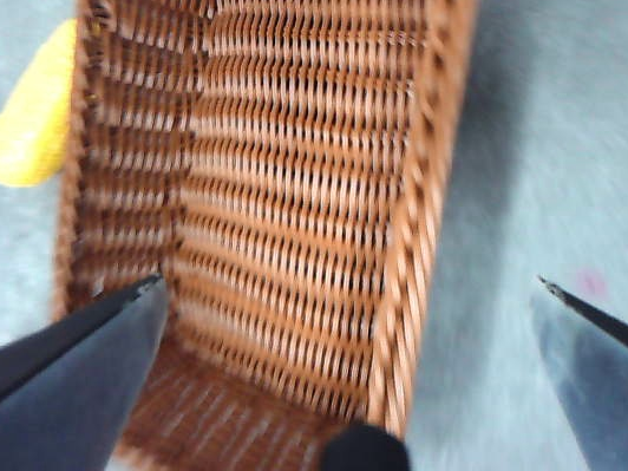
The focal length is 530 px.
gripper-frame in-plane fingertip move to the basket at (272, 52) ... left 42 mm and up 39 mm
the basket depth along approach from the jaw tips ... 150 mm
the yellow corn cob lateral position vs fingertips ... left 196 mm
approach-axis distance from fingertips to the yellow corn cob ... 185 mm
